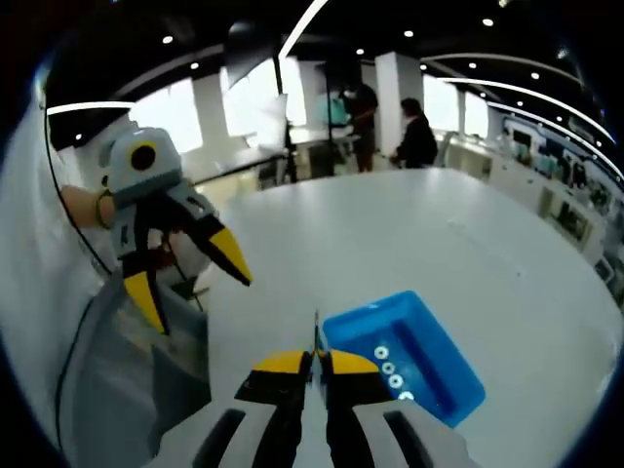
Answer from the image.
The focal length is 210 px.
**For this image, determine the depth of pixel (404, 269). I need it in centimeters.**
34.2 cm

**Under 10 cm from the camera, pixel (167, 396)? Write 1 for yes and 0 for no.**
0

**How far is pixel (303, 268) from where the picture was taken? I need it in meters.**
0.368 m

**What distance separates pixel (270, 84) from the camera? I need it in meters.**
2.907 m

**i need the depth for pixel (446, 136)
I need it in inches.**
50.7 in

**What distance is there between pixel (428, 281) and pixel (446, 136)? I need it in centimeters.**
166.6 cm

